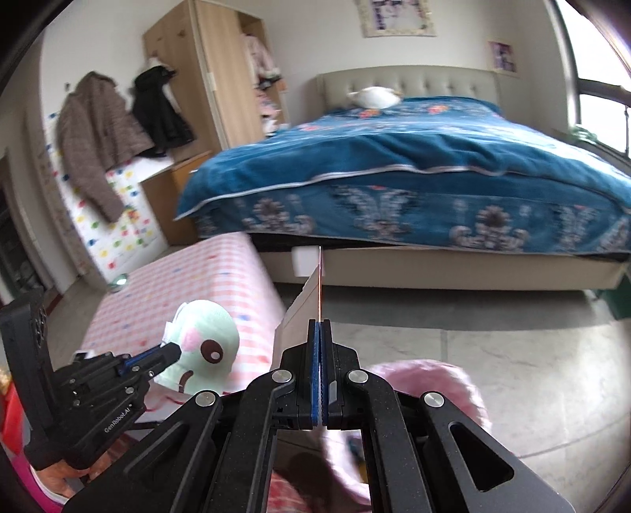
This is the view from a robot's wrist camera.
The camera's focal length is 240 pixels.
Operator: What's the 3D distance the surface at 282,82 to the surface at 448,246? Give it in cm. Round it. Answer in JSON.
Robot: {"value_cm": 251}
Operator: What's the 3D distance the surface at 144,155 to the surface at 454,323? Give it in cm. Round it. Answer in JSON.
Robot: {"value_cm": 218}
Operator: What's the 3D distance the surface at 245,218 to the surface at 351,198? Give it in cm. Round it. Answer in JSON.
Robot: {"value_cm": 33}
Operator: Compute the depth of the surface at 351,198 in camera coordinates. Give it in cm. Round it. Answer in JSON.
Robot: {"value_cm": 57}
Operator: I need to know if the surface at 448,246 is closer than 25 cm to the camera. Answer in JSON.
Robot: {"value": false}
